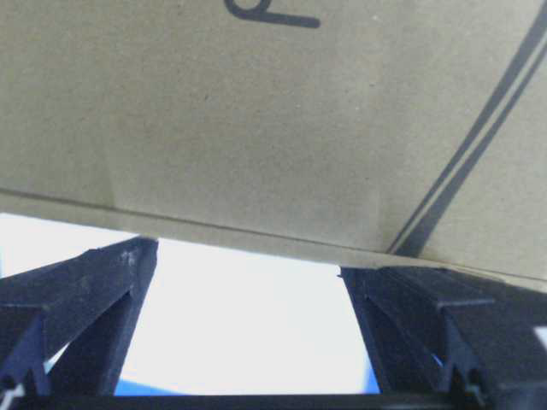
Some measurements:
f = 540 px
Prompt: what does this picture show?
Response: a close-up of brown cardboard with dark printed markings, above a white and blue surface, with two black gripper fingers at the bottom.

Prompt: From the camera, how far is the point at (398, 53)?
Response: 0.108 m

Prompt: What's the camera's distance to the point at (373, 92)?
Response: 0.111 m

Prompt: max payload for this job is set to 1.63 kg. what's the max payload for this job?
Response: 1.63 kg

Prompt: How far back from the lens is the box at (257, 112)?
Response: 0.114 m

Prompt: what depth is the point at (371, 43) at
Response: 0.108 m

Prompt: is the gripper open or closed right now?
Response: it's open, with a wide gap between the fingers.

